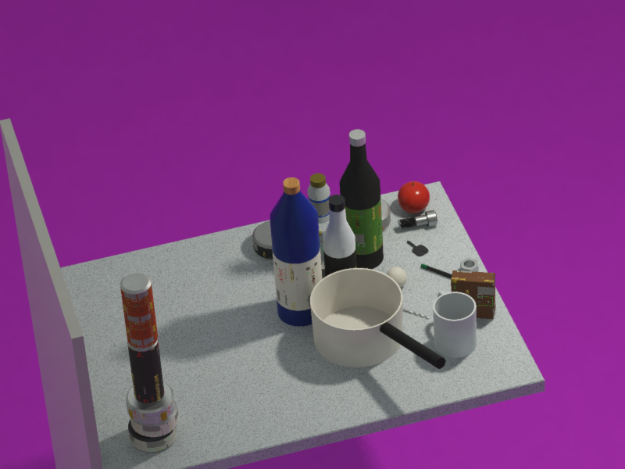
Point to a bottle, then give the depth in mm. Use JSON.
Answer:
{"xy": [362, 203], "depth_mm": 4962}

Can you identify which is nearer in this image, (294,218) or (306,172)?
(294,218)

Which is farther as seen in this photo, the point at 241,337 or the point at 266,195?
the point at 266,195

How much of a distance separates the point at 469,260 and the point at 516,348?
0.244m

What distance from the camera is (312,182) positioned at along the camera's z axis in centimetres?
512.8

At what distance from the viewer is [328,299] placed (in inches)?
194.85

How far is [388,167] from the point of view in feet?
21.051

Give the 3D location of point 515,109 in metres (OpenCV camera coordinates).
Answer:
(0.500, -0.308, 6.562)

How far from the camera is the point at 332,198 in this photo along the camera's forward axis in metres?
4.876

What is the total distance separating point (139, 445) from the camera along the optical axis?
15.482ft

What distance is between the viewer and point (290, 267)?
4.866 m

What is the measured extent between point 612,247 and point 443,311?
1.344 m

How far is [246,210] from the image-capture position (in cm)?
632.1

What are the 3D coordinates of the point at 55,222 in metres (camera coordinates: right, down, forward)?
(-0.612, -0.029, 6.325)

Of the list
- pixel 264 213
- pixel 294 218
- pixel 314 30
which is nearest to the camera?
pixel 294 218

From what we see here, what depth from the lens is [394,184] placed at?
250.70 inches

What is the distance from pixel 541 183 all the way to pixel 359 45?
720 mm

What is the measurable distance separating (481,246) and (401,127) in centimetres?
49.0

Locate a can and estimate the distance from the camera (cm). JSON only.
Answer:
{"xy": [146, 374], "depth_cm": 461.7}
